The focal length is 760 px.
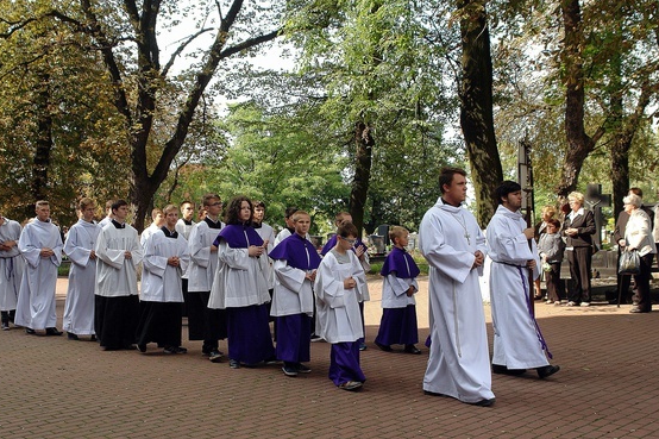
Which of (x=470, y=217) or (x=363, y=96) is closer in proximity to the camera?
(x=470, y=217)

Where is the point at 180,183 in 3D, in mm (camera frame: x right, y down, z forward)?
(-9285, -2219, 47101)

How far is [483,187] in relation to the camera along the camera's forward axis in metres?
14.7

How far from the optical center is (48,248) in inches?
510

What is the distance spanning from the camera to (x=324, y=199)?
155ft

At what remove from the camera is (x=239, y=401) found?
7.20 metres

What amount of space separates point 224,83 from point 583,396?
63.4 ft

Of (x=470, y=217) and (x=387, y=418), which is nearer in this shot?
(x=387, y=418)

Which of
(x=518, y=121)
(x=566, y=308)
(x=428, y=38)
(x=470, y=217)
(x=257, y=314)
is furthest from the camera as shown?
(x=518, y=121)

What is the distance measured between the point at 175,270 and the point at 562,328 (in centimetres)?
601

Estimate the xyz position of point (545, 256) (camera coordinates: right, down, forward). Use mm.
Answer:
(4244, 727, 15238)

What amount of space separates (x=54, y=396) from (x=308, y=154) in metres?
21.0

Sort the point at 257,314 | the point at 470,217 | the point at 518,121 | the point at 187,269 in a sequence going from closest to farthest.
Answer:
the point at 470,217 → the point at 257,314 → the point at 187,269 → the point at 518,121

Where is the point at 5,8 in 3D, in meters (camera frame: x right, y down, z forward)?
(-8.47, -5.50, 19.60)

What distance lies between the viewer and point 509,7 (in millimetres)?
12283

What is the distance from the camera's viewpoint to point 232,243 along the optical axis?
30.1ft

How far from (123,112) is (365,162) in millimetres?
8123

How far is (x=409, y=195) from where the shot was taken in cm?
4567

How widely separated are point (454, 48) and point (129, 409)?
14.9m

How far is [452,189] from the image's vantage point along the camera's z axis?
7.59 m

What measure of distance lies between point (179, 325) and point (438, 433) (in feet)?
17.8

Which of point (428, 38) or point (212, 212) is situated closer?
point (212, 212)

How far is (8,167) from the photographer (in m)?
26.6
